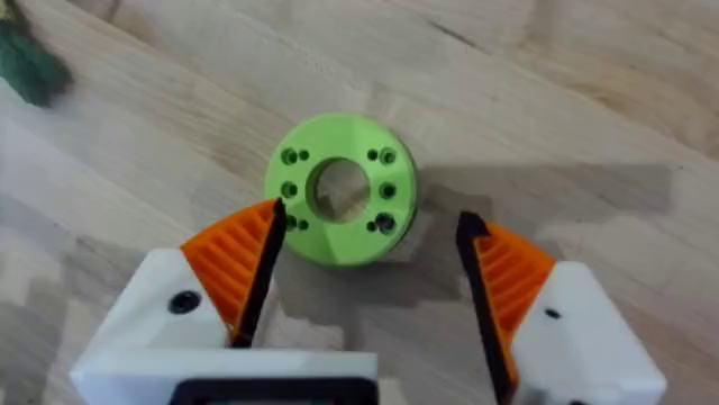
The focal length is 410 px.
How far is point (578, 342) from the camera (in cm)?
13.9
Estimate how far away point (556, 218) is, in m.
0.23
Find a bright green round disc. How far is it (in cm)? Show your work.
Location: (335, 136)
Edges: (264, 189), (416, 189)
Size in the image = 416 - 264 = 152 px
Real size ≈ 8.8 cm
Depth = focal length * real size / size in the image = 410 * 8.8 / 152 = 23.7 cm
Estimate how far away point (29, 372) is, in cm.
28.5
